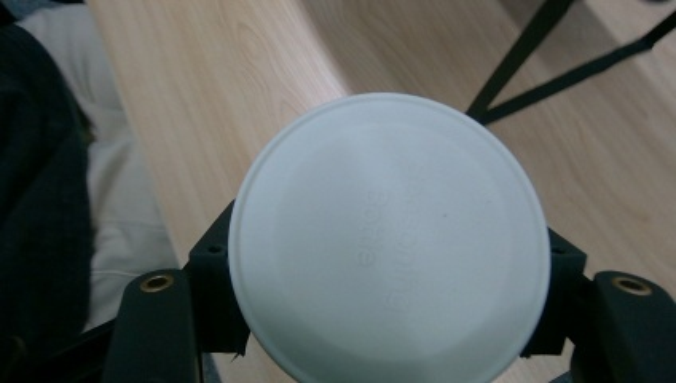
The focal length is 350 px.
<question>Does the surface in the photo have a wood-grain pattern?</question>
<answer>Yes, it does.</answer>
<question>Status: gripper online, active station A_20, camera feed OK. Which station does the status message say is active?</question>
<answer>The active station is A_20.</answer>
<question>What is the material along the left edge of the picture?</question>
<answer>Dark and pale fabric</answer>
<question>From where the camera stands, is the round white lid at (389,240) or the surface at (617,144) closer?</question>
<answer>The round white lid at (389,240).</answer>
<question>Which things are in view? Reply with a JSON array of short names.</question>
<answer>["round white lid", "black gripper jaws", "wood-grain surface", "thin black legs or rods", "dark and pale fabric"]</answer>
